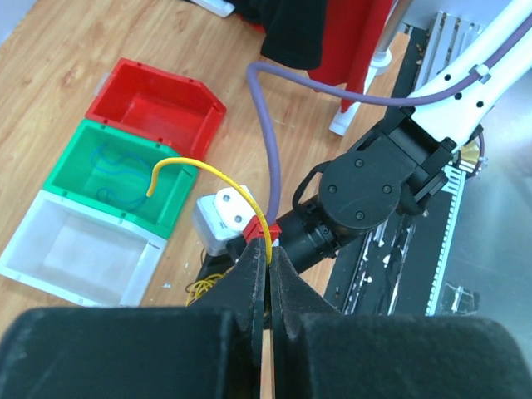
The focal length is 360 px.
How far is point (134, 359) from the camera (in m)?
0.032
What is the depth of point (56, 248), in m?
0.545
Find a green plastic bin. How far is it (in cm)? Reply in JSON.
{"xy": [172, 199], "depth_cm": 53.6}
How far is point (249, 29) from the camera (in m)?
0.700
